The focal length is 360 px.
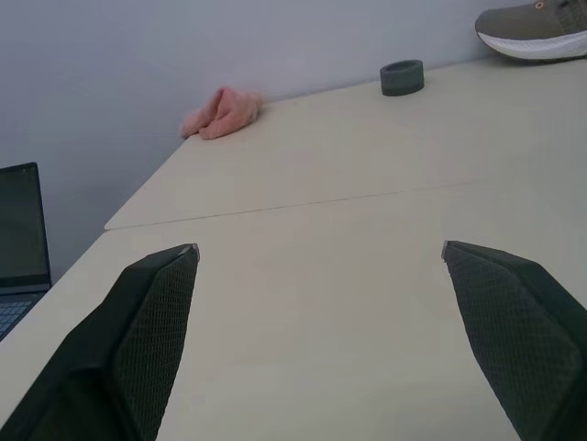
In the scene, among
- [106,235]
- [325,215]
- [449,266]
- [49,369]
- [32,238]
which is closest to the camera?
[49,369]

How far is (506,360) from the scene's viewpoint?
7.4 cm

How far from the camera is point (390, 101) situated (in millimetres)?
549

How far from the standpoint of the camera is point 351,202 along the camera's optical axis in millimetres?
338

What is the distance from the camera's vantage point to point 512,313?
0.07m

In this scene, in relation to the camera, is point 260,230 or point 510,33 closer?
point 260,230

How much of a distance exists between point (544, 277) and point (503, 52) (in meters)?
0.57

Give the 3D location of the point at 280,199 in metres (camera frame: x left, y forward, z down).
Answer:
(0.015, 0.378, -0.024)

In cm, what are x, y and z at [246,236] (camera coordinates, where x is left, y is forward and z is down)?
(4.5, 33.8, 1.2)

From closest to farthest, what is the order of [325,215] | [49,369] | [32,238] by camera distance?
1. [49,369]
2. [325,215]
3. [32,238]

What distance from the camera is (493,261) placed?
7.9 centimetres

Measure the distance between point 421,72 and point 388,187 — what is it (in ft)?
0.99

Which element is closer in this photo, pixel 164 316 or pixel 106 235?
pixel 164 316

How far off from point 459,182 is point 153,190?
393mm

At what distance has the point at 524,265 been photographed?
0.246 feet

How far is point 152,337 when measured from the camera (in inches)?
2.73

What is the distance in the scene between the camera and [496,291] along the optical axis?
7.7cm

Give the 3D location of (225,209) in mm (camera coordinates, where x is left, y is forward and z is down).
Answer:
(77, 397, -16)

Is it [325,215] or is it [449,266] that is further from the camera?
[325,215]

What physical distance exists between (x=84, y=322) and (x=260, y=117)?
2.078 feet

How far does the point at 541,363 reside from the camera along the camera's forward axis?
0.06 metres

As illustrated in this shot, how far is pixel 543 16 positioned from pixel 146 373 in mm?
619
